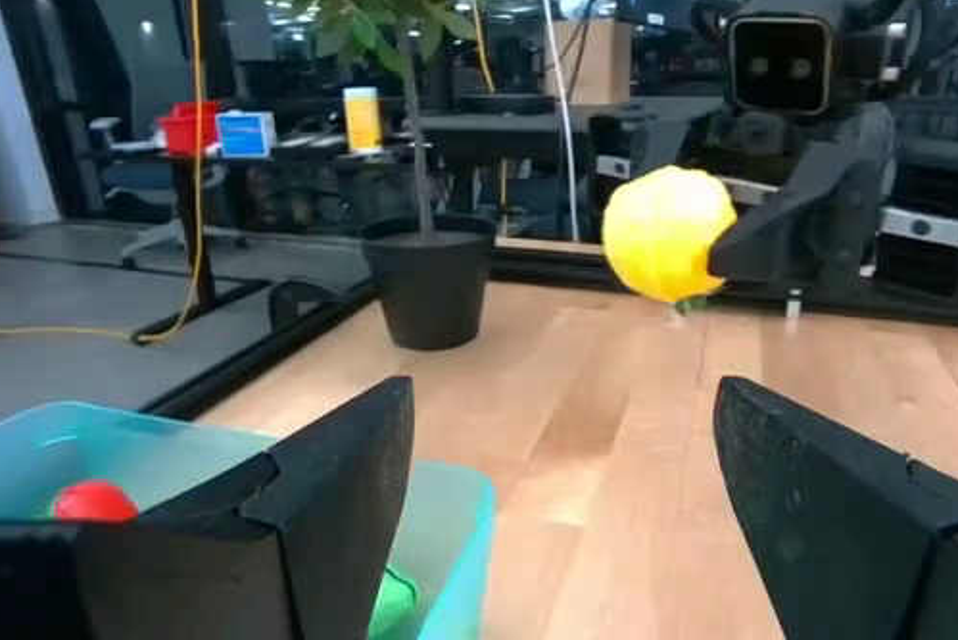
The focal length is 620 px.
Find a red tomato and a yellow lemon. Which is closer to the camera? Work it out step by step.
Red tomato: at (91, 498), depth ≈ 28.8 cm
Yellow lemon: at (670, 214), depth ≈ 22.1 cm
Depths: 22.1 < 28.8
Closer: yellow lemon
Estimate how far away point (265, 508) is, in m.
0.063
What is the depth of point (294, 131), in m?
2.441
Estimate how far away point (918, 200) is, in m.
0.241
